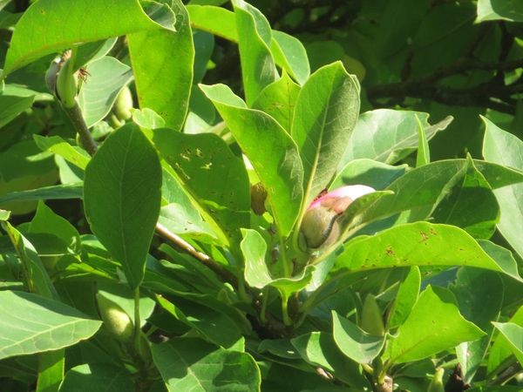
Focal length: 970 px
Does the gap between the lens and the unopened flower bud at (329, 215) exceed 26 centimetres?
yes
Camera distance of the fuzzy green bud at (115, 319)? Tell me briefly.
About 66.7 centimetres.
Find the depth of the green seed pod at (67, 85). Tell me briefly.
Roughly 68.2 centimetres from the viewpoint.
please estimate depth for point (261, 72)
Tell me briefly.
Depth: 71.5 centimetres.
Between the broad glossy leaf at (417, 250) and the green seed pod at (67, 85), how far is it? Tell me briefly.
Roughly 26.8 centimetres.
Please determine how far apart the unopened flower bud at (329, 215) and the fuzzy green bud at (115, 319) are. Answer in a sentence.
It comes to 16.4 centimetres.
